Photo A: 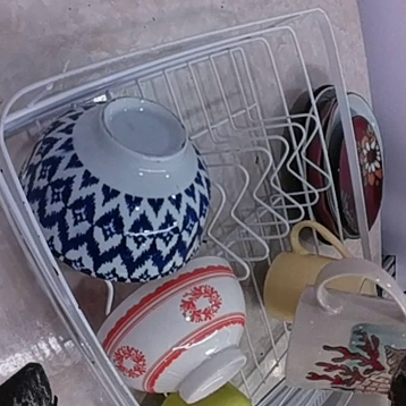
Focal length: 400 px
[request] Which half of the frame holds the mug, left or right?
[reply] right
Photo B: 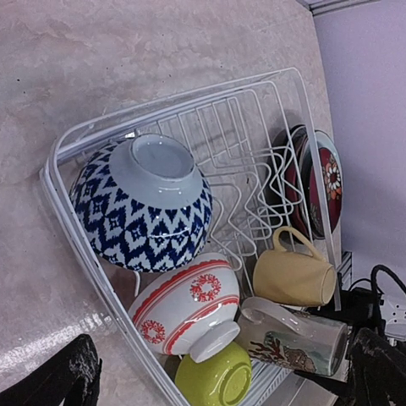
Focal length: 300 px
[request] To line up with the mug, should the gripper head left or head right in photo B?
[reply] right
